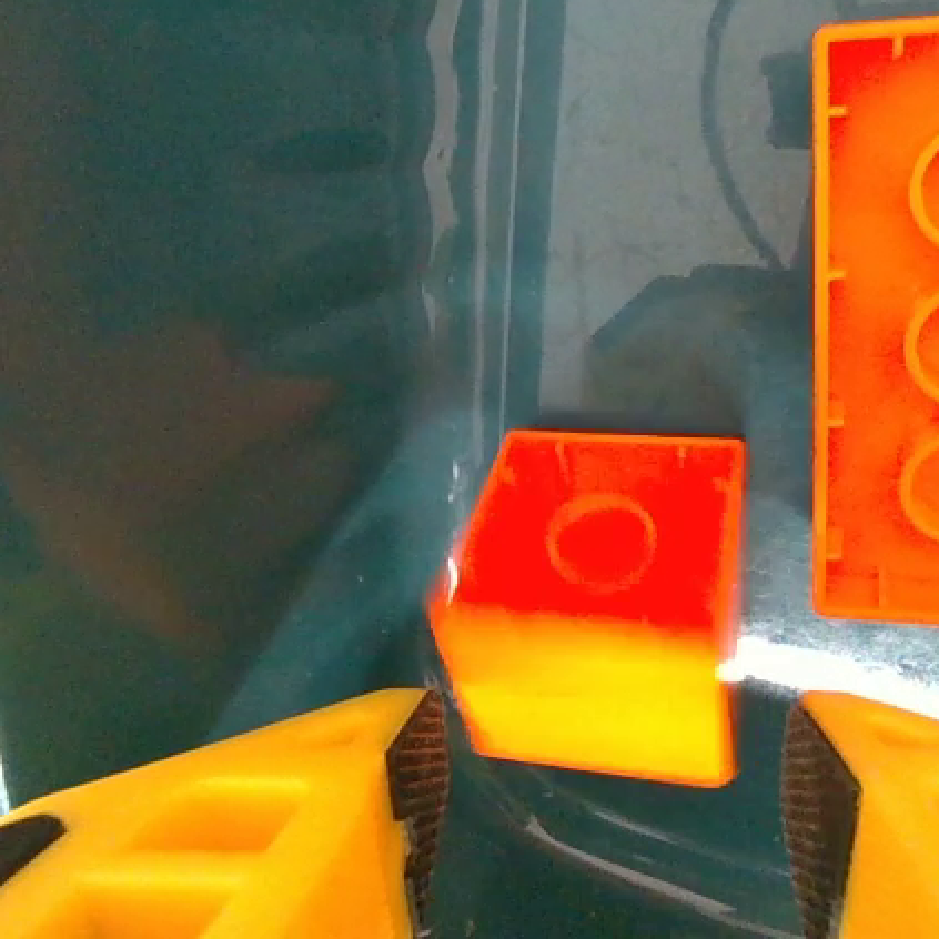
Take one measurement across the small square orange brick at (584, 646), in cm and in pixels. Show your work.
Actual size ≈ 4.1 cm
Edges: (581, 770), (591, 435)
Size in the image = √((591 − 581)² + (770 − 435)²) = 335 px
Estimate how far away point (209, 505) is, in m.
0.088
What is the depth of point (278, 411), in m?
0.096
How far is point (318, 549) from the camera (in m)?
0.107
